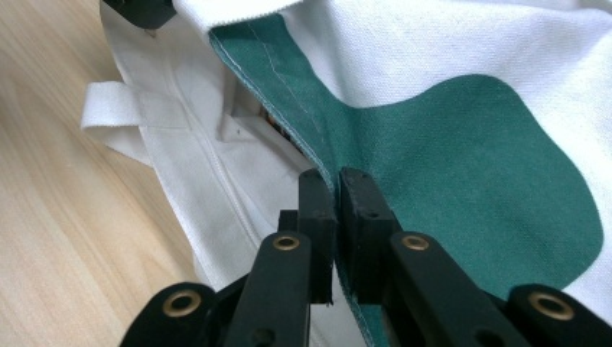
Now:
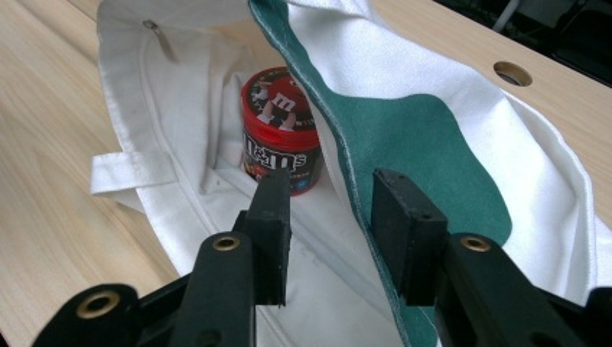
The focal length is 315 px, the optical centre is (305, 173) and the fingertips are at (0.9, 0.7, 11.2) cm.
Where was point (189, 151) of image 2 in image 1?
[205, 97]
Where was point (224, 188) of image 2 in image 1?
[245, 138]
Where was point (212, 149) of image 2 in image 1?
[230, 95]
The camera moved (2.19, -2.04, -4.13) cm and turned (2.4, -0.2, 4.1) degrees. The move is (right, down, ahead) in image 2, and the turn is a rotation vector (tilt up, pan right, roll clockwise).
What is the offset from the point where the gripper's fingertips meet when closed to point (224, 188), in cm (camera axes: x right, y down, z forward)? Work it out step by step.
Same point in image 1: (245, 138)
Lens distortion: small
Corrected for the turn = (245, 138) rotated by (-2.4, 0.2, -4.1) degrees = (244, 156)
Disparity in y = 156 - 188 = -32 px
Pixels from centre = 156 - 173 = -17 px
Depth = (focal length * move down - pixels from centre * move ahead) / disparity = (315 * (-2.04) - (-17) * (-4.13)) / (-32) = (-642.6 - 70.21) / (-32) = -712.81 / (-32) = 22.3 cm
Right of the camera = (x - centre x) * depth / focal length = (224 - 305) * 22.3 / 315 = -5.7 cm
Down from the camera = (y - centre y) * depth / focal length = (188 - 173) * 22.3 / 315 = 1.1 cm
From the fingertips = (right, down, depth) - fingertips = (-5.7, 1.1, 22.3) - (0.9, 0.7, 11.2) = (-6.6, 0.4, 11.1) cm
Between the fingers? no
